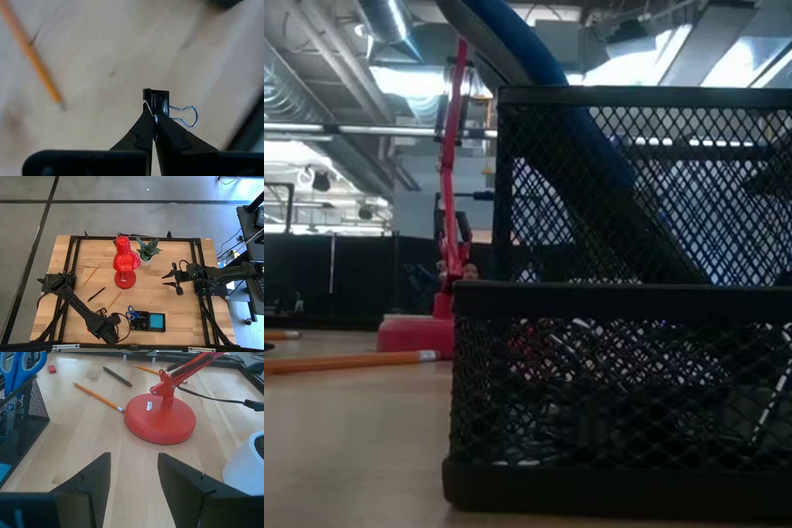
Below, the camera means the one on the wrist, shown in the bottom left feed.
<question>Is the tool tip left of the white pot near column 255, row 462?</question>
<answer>yes</answer>
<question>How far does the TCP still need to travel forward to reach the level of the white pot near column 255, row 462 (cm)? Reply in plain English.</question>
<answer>About 8.5cm along the axis.</answer>
